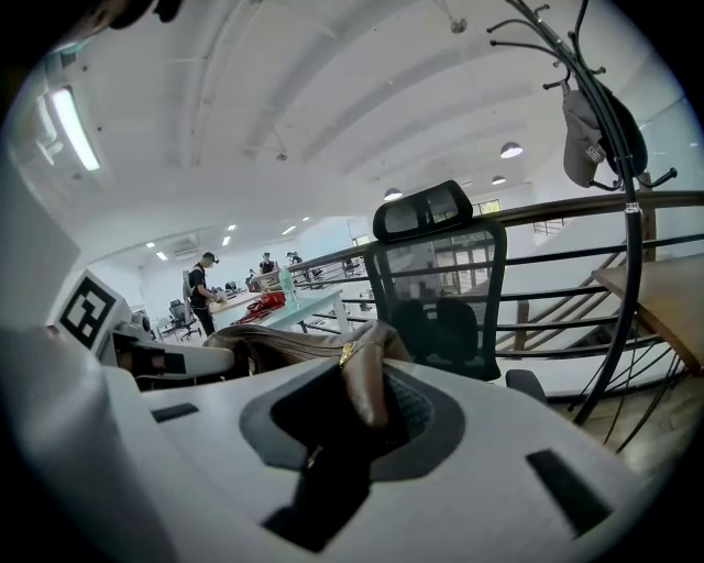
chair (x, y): <440, 275>
